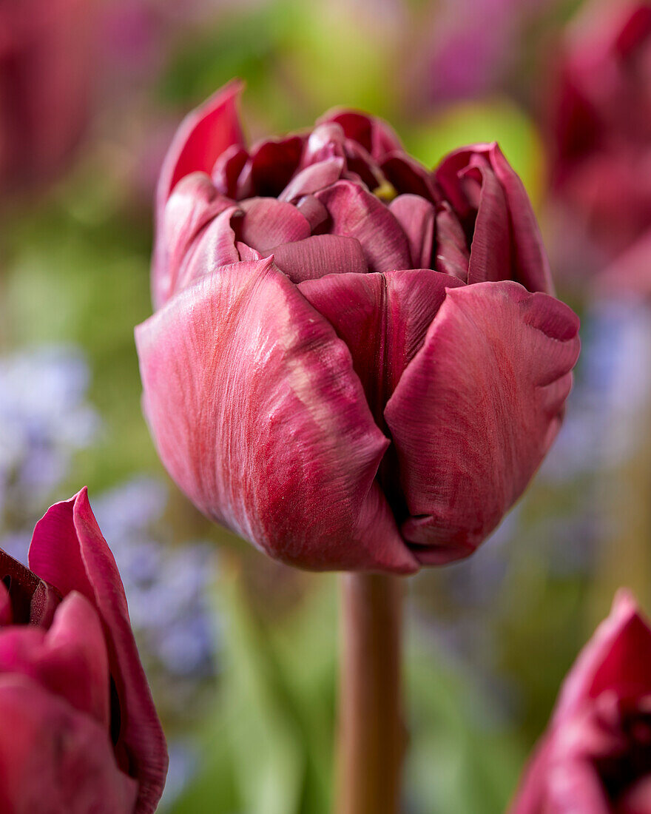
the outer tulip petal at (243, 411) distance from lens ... 19.2cm
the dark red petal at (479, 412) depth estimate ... 19.4cm
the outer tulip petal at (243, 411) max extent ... 4.4cm
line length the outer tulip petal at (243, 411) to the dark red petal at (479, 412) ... 3.2cm
